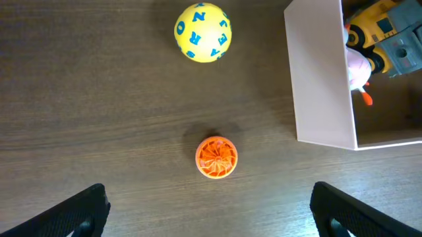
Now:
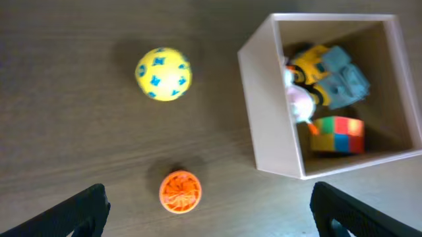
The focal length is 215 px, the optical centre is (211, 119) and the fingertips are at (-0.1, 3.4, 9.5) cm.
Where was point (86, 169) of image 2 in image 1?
[124, 130]
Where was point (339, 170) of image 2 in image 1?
[400, 143]
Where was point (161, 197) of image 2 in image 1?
[197, 161]
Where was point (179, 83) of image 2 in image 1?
[220, 41]
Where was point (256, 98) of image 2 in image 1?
[302, 64]
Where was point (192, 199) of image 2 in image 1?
[228, 165]
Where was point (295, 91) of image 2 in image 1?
[351, 55]
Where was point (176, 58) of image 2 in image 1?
[217, 14]
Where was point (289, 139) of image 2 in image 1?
[342, 105]
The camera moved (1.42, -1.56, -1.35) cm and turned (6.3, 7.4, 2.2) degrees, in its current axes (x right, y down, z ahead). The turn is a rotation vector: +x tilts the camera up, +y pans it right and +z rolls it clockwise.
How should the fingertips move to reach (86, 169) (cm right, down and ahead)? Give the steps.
Same point in image 1: (124, 130)
Lens distortion: small
With the camera's turn undone = (124, 130) rotated by (-6.3, -7.4, -2.2) degrees = (89, 160)
Disparity in y = 160 - 169 = -9 px, too small to triangulate
Estimated depth ≈ 26.7 cm
Right of the camera ≈ -15.8 cm
Down from the camera ≈ 6.3 cm
Offset = (right, down, depth) - fingertips = (-15.8, 6.3, 26.7) - (-0.1, 3.4, 9.5) = (-15.7, 2.9, 17.2) cm
Between the fingers? no
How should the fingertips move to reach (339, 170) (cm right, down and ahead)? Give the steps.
Same point in image 1: (400, 143)
Lens distortion: small, but the point shifts too little to triangulate reliably
Estimated depth ≈ 23.3 cm
Right of the camera = (x - centre x) × depth / focal length = (339 - 211) × 23.3 / 215 = 13.9 cm
Down from the camera = (y - centre y) × depth / focal length = (170 - 119) × 23.3 / 215 = 5.5 cm
Offset = (right, down, depth) - fingertips = (13.9, 5.5, 23.3) - (-0.1, 3.4, 9.5) = (14.0, 2.1, 13.8) cm
Between the fingers? no
